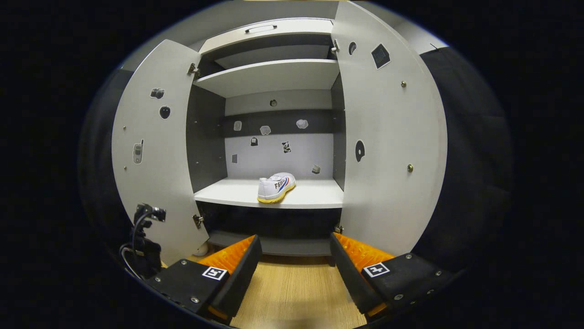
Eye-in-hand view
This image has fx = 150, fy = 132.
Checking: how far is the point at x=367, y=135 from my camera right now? 20.6cm.
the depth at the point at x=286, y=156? 62.9cm.
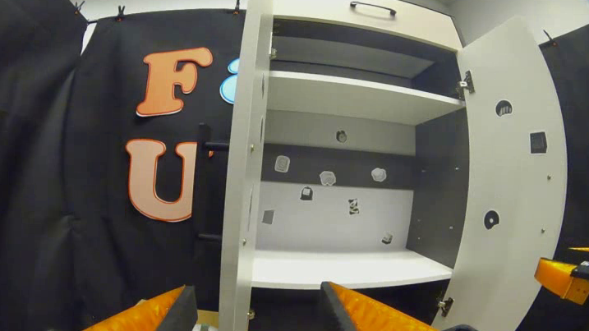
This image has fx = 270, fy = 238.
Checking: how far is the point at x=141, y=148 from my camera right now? 77.1cm.
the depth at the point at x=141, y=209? 75.5cm.
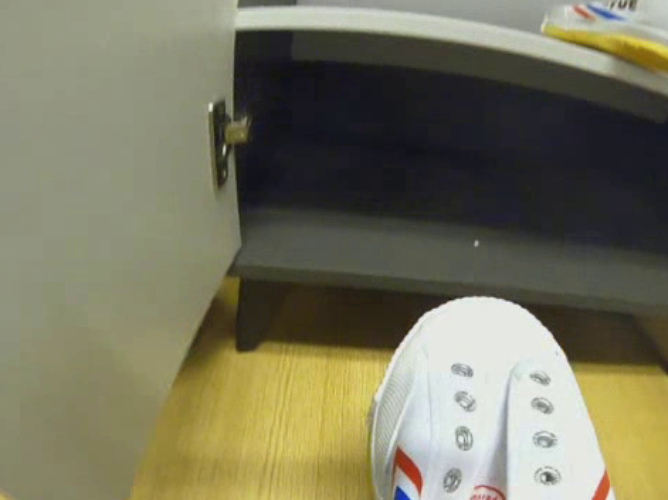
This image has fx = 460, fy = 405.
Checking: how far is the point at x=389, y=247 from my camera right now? 28.5cm.
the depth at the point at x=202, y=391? 31.6cm.
